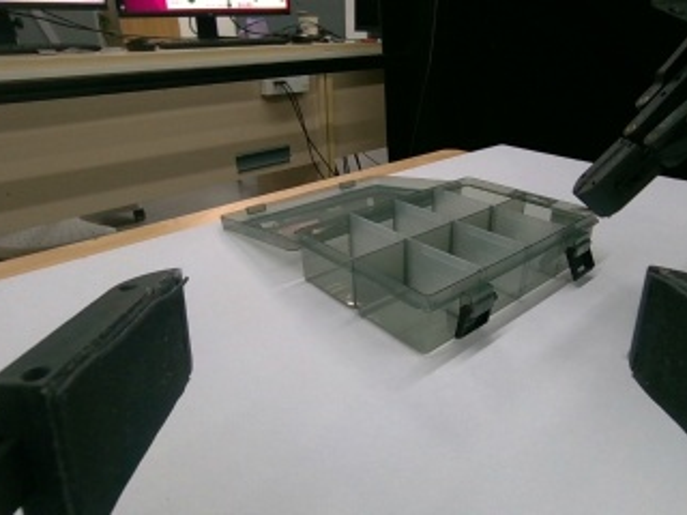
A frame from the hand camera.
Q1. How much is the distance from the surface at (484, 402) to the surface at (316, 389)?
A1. 11 cm.

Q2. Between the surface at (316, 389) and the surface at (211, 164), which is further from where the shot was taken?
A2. The surface at (211, 164).

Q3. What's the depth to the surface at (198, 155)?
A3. 170 cm.

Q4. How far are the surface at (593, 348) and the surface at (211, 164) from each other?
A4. 164 cm.

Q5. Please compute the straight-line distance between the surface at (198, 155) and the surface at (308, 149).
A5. 45 cm.

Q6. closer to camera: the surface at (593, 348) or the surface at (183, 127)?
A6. The surface at (593, 348).

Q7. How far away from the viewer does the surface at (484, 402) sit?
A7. 24 cm.

